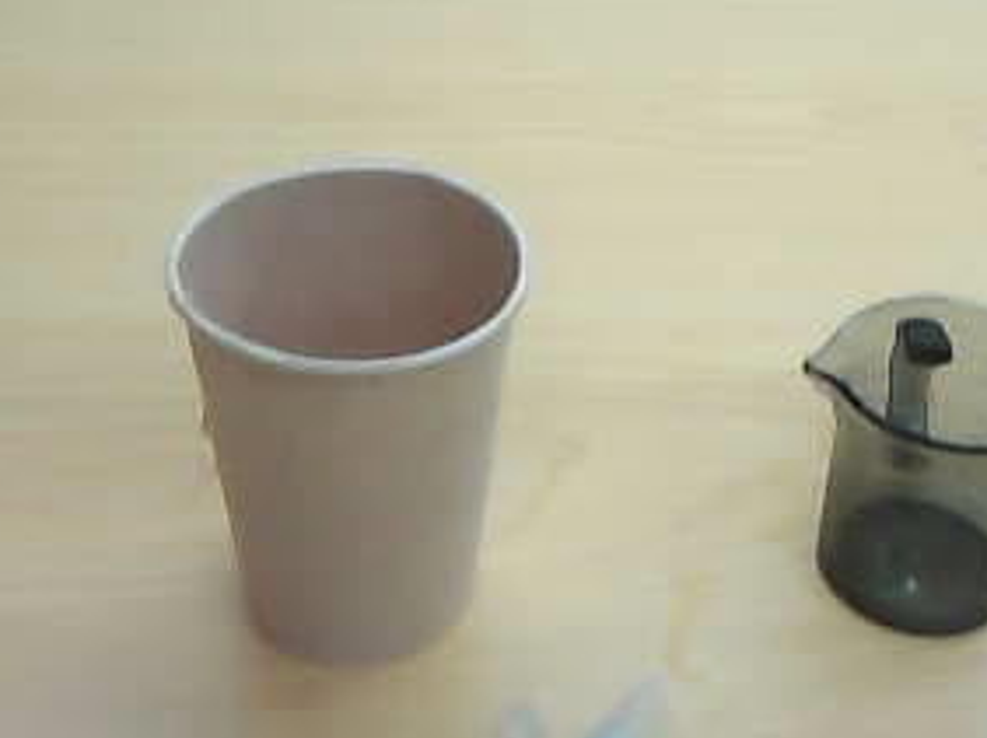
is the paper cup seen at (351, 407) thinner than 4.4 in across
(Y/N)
Y
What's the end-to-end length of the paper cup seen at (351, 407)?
4.4 in
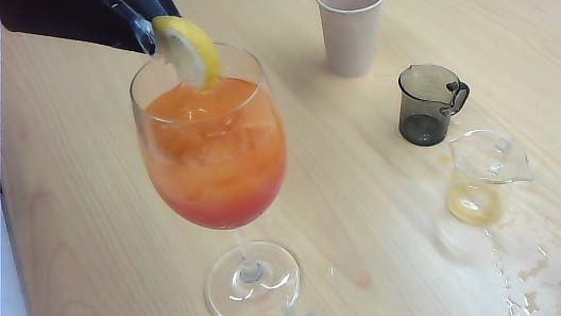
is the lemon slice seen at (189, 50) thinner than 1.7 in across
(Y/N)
Y
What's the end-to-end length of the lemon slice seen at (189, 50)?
1.6 in
